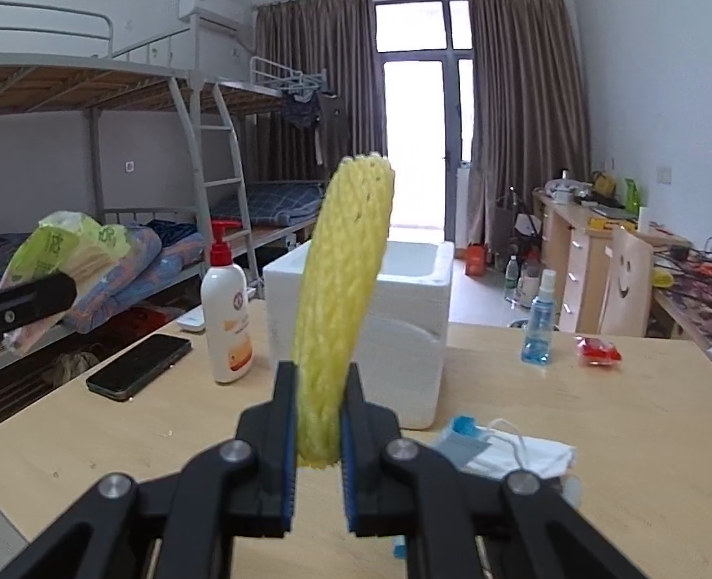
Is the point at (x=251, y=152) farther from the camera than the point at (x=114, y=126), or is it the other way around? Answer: The point at (x=251, y=152)
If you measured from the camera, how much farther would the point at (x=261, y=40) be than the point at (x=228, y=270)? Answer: About 314.9cm
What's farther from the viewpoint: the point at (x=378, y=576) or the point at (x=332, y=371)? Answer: The point at (x=378, y=576)
